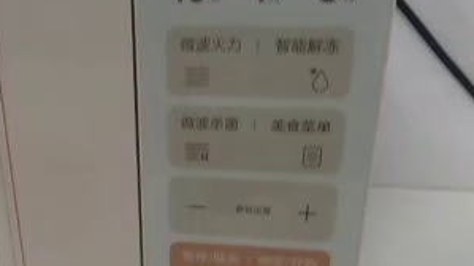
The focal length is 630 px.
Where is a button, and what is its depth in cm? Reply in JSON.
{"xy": [206, 206], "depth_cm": 22.8}
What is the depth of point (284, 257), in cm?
23.1
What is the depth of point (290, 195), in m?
0.220
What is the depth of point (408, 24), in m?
0.461
